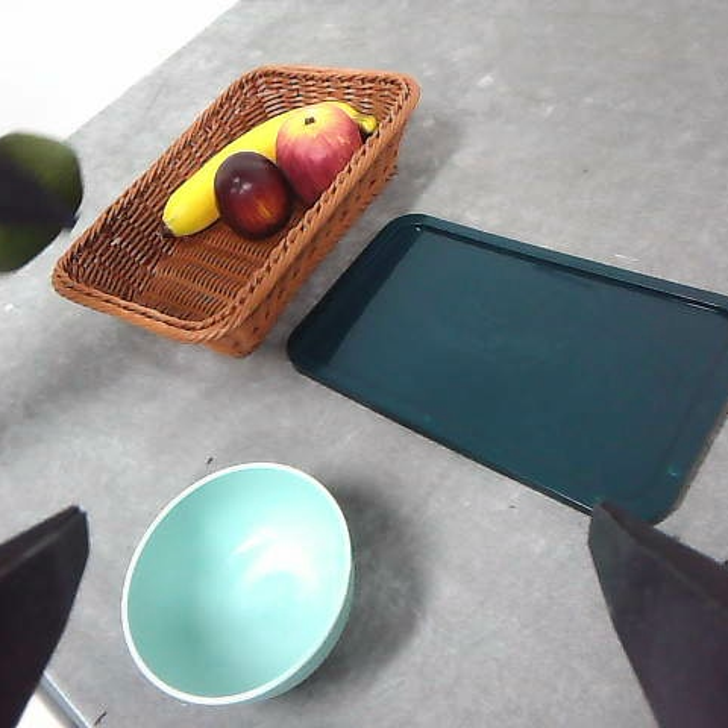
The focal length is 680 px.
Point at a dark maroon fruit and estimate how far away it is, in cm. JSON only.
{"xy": [251, 191], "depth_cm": 52.4}
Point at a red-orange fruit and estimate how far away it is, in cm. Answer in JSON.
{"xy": [316, 147], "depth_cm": 51.9}
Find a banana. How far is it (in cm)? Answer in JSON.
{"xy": [193, 207], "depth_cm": 56.0}
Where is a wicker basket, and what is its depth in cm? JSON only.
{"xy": [144, 282], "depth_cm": 57.3}
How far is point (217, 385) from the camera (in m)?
0.49
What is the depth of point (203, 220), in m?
0.57
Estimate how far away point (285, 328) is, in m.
0.51
